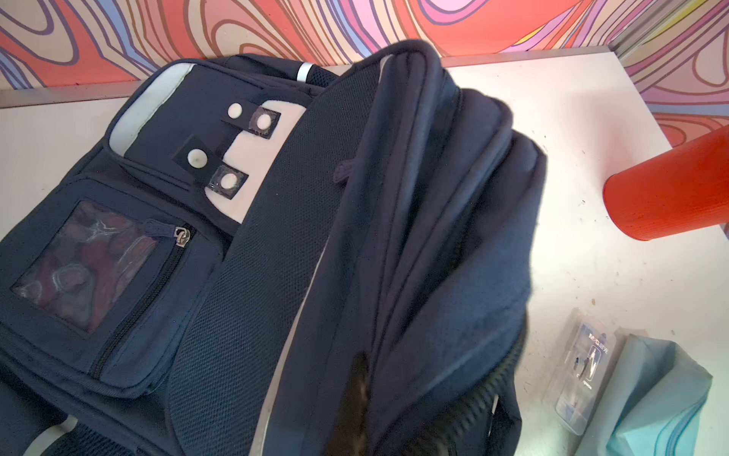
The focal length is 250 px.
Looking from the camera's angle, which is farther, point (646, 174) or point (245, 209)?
point (646, 174)

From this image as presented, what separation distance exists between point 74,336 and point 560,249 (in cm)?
53.3

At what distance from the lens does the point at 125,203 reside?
23.1 centimetres

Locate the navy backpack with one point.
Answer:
[275, 237]

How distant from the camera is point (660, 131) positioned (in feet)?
1.54

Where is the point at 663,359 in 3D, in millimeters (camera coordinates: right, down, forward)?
(366, 155, 312)

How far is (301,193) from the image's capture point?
6.76 inches

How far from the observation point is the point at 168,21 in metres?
0.29

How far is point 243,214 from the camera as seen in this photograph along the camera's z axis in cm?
24.8

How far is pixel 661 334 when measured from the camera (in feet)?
1.14

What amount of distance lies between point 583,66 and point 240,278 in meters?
0.67

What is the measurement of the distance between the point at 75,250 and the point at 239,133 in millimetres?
171

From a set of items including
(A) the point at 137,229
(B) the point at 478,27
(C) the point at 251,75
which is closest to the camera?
(A) the point at 137,229

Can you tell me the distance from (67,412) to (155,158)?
20.6 centimetres

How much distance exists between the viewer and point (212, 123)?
10.95 inches

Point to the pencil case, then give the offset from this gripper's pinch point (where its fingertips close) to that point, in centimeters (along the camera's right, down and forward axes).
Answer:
[663,395], offset (33.1, 12.7, 18.7)

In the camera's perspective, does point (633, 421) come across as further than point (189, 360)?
Yes

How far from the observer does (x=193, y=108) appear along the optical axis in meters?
0.28

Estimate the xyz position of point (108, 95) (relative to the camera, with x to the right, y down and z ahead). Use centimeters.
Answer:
(-31.8, -14.9, 31.4)
